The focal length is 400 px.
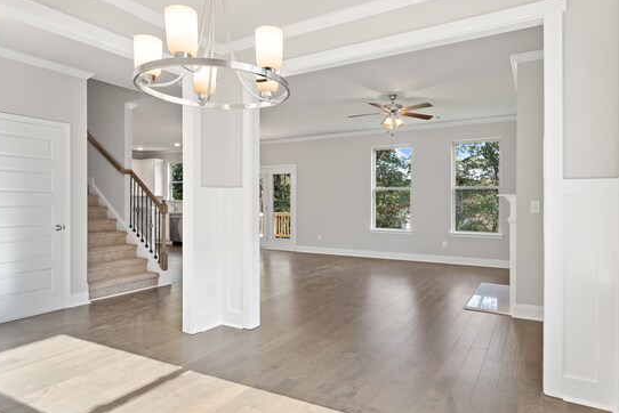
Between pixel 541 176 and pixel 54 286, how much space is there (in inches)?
209

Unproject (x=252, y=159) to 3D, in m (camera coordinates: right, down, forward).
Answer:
(-0.53, -0.44, 3.69)

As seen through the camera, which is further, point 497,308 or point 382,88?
point 382,88

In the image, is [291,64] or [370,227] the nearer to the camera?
[291,64]

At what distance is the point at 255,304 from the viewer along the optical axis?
375cm

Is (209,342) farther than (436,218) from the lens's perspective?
No

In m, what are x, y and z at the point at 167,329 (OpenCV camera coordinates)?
(-1.33, 1.15, 3.75)

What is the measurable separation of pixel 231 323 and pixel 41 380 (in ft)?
5.11

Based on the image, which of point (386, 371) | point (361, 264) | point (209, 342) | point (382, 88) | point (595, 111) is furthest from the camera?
point (361, 264)

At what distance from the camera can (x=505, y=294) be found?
507 cm

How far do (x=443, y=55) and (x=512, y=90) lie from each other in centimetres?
190

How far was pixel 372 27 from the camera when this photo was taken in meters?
3.08

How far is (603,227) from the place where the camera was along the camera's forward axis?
88.9 inches

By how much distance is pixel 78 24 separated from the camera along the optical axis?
2825mm

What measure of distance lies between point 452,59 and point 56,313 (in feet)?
16.6

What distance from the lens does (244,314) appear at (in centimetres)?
372

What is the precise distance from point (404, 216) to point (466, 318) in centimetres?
429

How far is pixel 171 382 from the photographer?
2612mm

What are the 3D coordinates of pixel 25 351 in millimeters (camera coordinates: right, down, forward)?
(-2237, 1148, 3171)

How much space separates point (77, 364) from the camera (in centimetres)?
292

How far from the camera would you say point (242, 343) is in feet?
11.0

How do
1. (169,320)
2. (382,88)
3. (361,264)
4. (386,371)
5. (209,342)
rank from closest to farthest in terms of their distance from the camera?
(386,371) < (209,342) < (169,320) < (382,88) < (361,264)

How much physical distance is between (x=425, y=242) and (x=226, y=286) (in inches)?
202
